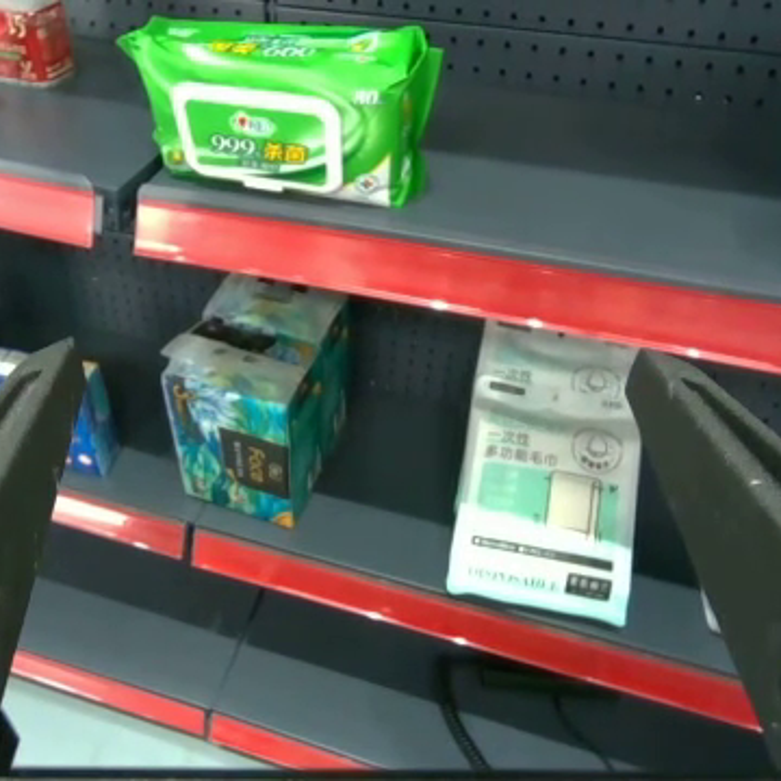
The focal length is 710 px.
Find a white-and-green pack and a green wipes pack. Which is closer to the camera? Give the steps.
White-and-green pack: at (552, 458), depth ≈ 72.6 cm
Green wipes pack: at (291, 105), depth ≈ 43.9 cm
Comparison: 43.9 < 72.6
Answer: green wipes pack
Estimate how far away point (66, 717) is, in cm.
106.1
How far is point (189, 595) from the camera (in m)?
1.08
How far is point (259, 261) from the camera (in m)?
0.49
